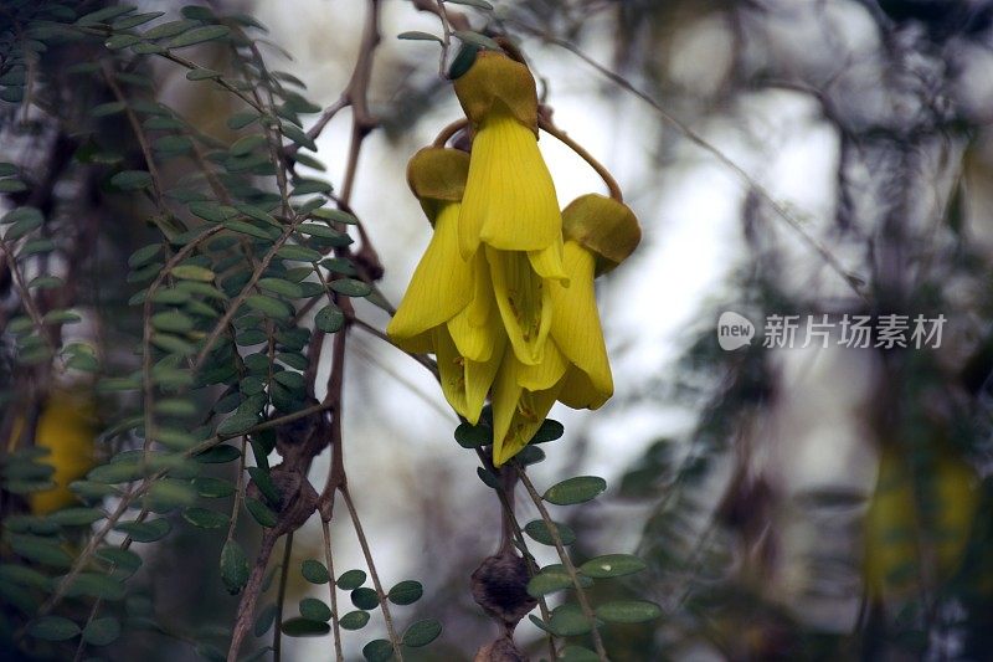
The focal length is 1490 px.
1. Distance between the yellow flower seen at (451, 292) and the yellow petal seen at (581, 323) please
1.5 cm
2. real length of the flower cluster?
4.6 cm
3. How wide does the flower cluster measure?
2.6 cm
